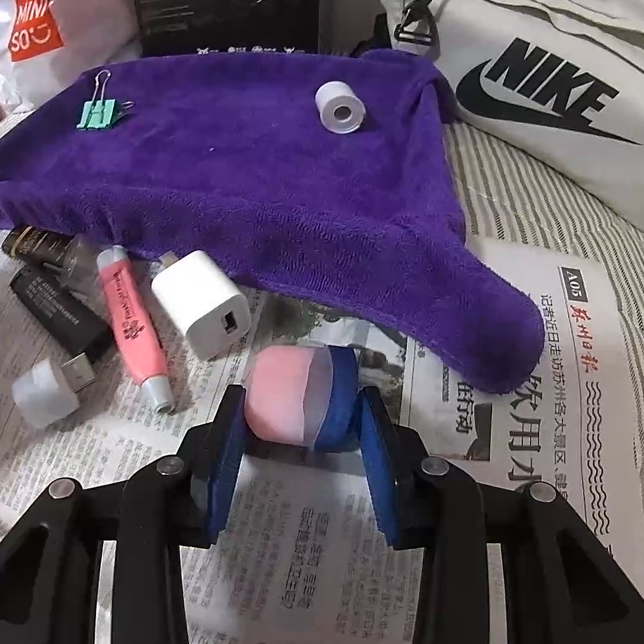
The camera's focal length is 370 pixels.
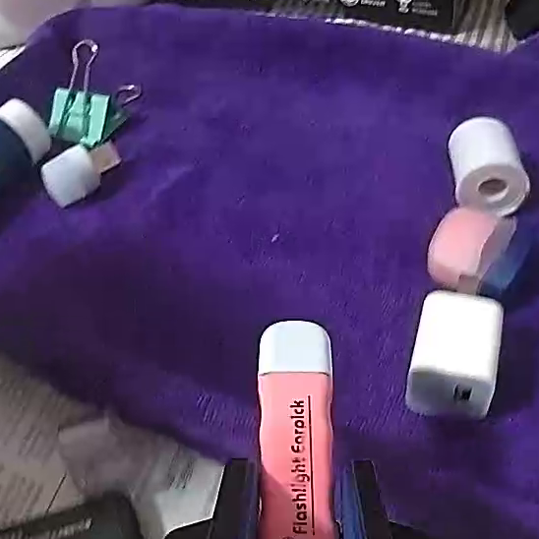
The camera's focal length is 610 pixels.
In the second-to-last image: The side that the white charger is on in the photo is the left.
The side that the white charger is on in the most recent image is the right.
